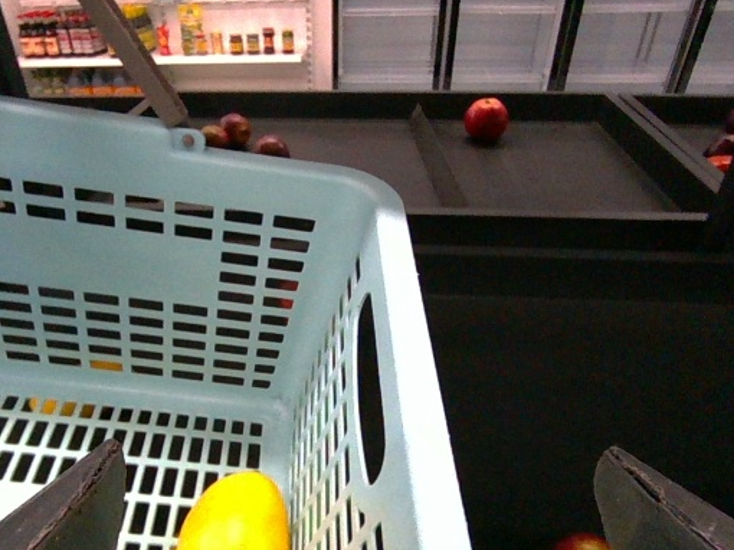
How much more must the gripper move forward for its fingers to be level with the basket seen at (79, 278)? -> Looks like 0.260 metres.
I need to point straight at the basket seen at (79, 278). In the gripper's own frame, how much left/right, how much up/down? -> Move 0.158 metres left and 0.082 metres down.
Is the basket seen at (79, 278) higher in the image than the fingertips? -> Yes.
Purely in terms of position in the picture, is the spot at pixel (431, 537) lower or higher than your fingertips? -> In the picture, the spot at pixel (431, 537) appears lower than the fingertips.
